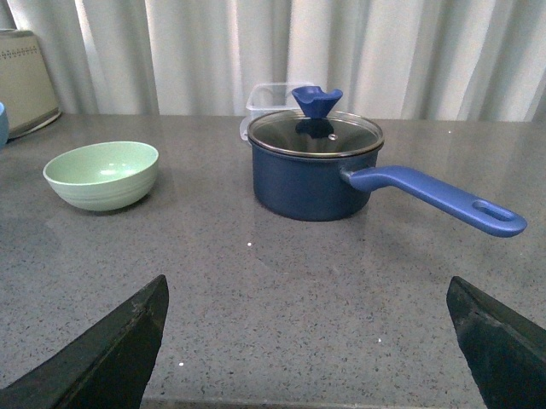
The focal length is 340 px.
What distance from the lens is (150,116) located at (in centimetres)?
82.0

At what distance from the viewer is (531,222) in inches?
16.42

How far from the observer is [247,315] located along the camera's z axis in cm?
29.0

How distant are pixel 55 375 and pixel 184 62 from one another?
2.630ft

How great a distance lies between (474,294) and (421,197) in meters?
0.217

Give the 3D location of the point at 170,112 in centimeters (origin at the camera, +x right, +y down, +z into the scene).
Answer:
(-25.1, -23.3, 82.2)

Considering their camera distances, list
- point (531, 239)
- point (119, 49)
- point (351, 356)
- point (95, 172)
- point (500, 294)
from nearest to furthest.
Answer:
1. point (351, 356)
2. point (500, 294)
3. point (531, 239)
4. point (95, 172)
5. point (119, 49)

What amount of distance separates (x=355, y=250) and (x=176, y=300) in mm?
191

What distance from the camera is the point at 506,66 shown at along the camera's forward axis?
0.747m

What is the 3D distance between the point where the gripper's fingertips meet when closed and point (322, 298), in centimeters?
21.9

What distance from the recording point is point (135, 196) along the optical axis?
0.426m

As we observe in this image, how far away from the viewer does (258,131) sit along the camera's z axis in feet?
1.417

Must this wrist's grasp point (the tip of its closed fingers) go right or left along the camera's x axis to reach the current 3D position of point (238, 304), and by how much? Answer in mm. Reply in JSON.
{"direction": "left", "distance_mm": 39}

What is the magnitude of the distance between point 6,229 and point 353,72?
70.3 centimetres

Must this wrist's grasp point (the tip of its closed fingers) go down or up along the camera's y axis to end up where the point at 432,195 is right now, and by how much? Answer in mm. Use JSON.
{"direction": "up", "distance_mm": 33}

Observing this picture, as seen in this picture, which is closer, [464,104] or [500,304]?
[500,304]

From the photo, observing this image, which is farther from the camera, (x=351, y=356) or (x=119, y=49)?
(x=119, y=49)

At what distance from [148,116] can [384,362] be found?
2.513 ft

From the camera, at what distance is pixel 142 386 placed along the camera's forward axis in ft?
0.280

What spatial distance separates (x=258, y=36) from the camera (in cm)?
72.3

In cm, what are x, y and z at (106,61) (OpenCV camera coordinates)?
(-37.7, -33.1, 75.8)

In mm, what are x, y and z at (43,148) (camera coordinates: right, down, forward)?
(-432, -113, 633)

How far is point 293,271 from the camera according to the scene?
34.0 cm

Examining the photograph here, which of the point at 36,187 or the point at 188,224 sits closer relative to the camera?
the point at 188,224

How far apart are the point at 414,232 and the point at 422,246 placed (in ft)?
0.088

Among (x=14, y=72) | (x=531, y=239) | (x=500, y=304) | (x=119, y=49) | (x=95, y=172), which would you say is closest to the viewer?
(x=500, y=304)

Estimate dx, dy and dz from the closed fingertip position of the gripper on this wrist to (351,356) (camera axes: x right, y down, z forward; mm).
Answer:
(52, 90, 156)
